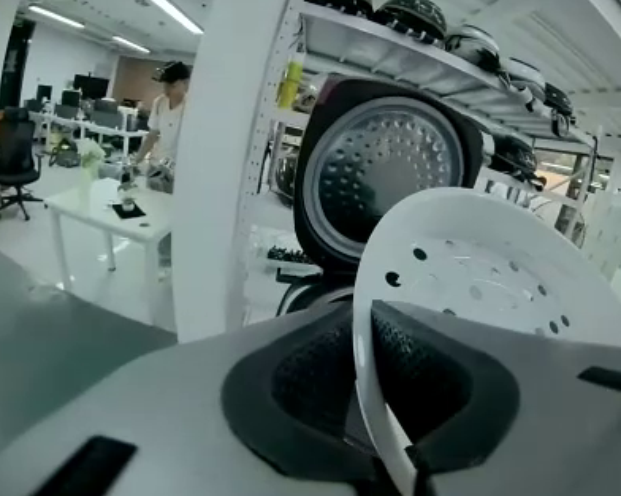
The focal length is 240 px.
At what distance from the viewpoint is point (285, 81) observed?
77.4cm

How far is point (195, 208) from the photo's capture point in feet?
2.899

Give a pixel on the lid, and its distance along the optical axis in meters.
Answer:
(382, 164), 0.285 meters

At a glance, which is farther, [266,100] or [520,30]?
[520,30]

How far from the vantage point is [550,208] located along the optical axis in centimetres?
349.6

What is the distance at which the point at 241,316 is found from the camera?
1357 millimetres

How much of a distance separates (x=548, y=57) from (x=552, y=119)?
5.848 ft

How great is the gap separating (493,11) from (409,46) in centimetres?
156.0

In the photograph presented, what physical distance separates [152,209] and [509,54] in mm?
3659

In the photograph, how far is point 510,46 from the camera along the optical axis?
4.454 ft

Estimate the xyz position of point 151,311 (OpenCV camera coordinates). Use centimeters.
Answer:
(-93.6, 40.2, 136.8)

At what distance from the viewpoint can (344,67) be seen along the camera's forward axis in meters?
1.164

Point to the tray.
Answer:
(495, 273)

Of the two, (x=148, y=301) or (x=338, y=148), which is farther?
(x=148, y=301)

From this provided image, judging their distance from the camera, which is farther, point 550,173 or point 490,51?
point 550,173

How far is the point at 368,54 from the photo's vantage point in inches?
37.14

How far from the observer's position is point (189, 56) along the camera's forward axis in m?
4.534

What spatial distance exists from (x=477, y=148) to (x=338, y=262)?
26.2 centimetres

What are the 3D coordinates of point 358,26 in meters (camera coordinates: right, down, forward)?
(0.147, -0.813, 0.634)
